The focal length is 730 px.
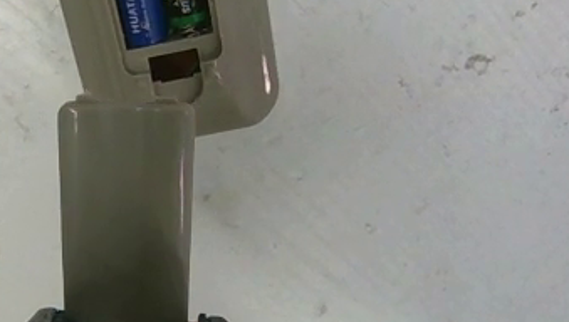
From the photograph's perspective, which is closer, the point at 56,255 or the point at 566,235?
the point at 56,255

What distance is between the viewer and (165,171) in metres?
0.128

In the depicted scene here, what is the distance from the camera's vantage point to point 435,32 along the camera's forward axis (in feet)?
0.679

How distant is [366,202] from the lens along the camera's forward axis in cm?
22.6

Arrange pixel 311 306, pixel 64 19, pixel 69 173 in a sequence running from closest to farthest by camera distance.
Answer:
1. pixel 69 173
2. pixel 64 19
3. pixel 311 306

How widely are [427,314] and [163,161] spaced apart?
0.145 metres

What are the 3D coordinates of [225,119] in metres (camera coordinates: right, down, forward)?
(-0.015, -0.010, 0.187)

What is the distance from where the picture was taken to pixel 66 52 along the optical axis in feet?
0.635

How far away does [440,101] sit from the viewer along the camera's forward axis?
21.6 centimetres

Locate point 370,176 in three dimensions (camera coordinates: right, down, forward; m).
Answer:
(0.024, 0.005, 0.222)

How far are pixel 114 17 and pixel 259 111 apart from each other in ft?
0.140

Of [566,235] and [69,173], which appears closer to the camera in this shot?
[69,173]

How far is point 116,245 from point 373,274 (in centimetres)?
12.4

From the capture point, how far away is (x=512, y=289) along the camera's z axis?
0.808 feet

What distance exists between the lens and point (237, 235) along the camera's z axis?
0.224 m

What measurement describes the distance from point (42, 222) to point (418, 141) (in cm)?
11.3

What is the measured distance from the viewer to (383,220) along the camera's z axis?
0.751ft

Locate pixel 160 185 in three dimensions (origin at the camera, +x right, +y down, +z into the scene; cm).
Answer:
(-2.2, 0.4, 12.8)

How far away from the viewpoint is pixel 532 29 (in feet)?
0.692

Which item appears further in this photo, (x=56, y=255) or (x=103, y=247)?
(x=56, y=255)

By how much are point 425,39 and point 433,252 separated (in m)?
0.067

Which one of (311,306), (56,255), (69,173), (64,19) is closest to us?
(69,173)
